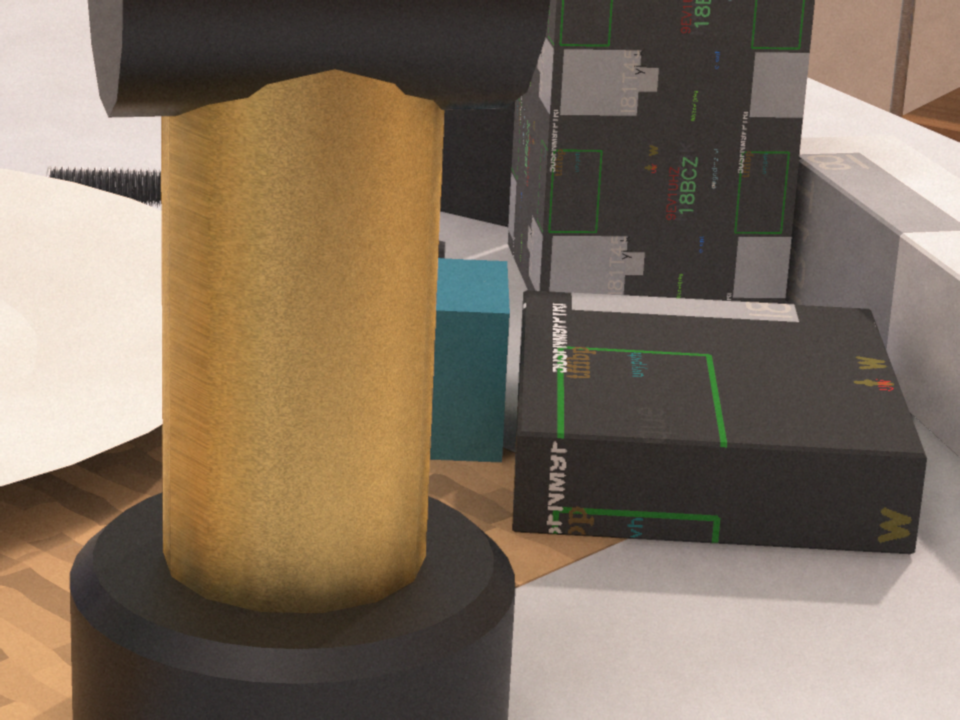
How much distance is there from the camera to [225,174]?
352 mm

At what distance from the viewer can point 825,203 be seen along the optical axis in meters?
0.608

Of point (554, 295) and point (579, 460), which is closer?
point (579, 460)

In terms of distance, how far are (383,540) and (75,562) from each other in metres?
0.058

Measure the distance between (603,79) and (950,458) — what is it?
137 millimetres

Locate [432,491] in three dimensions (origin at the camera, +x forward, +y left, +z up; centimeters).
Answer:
(50.8, 1.1, -2.9)

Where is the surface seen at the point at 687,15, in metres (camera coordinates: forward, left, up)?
(0.593, -0.054, 0.090)

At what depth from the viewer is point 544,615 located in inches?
17.96

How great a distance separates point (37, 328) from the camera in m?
0.579

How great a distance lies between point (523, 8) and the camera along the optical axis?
342 millimetres

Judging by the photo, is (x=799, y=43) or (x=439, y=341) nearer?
(x=439, y=341)

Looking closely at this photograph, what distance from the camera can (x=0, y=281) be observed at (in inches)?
23.89

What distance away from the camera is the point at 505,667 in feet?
1.291

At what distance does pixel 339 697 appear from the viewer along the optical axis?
36.5 centimetres

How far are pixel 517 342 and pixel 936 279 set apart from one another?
114 millimetres

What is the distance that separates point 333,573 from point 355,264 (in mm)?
53

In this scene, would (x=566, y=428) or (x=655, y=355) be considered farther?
(x=655, y=355)
